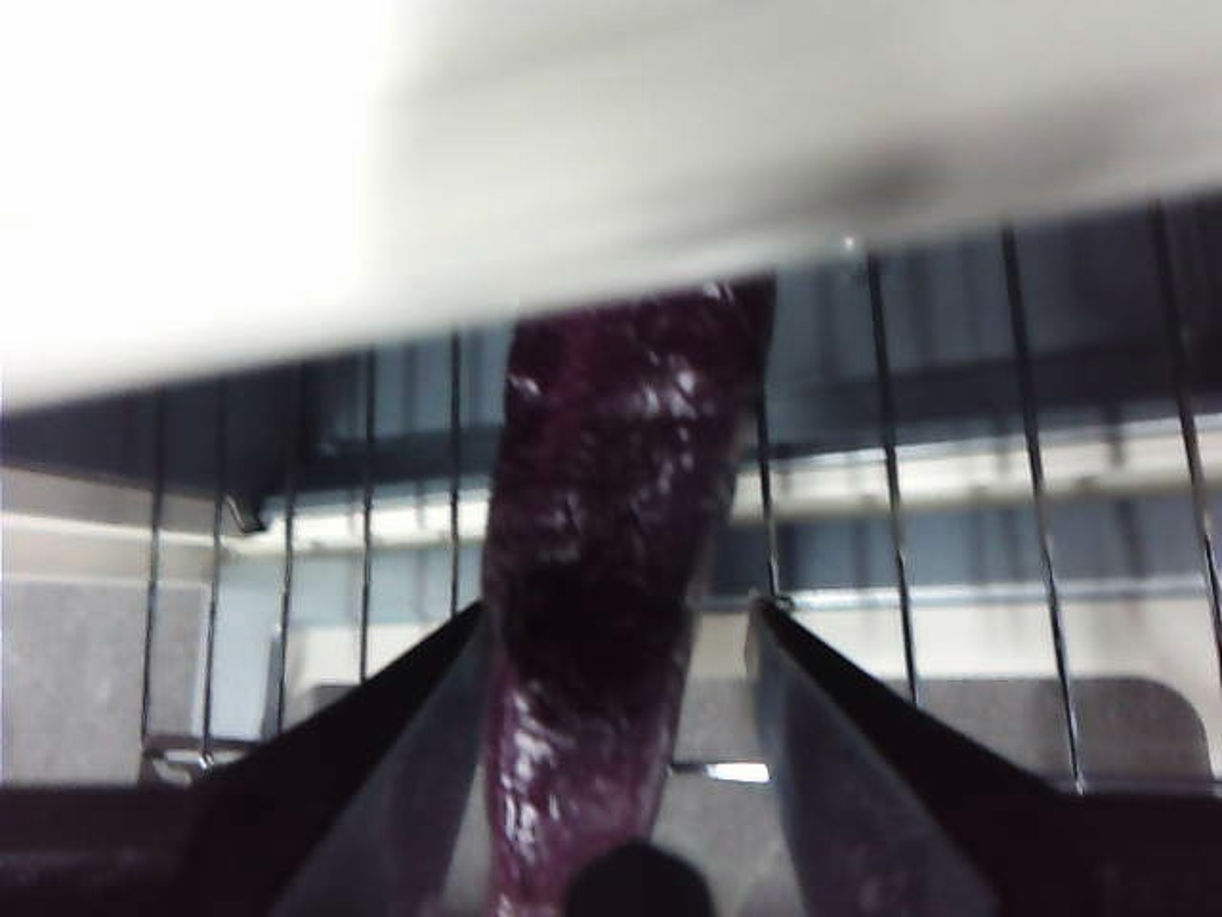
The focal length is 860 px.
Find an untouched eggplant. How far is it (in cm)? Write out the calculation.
Pixel: (631, 396)
Edge pixels: (483, 573), (689, 607)
Span in the image = √((689 − 483)² + (607 − 573)²) = 209 px
Actual span ≈ 3.1 cm
Distance = focal length × actual span ÷ span in the image = 860 × 3.1 ÷ 209 = 12.8 cm
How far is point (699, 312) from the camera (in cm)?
11.9
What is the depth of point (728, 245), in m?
0.10
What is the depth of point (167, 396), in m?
0.22
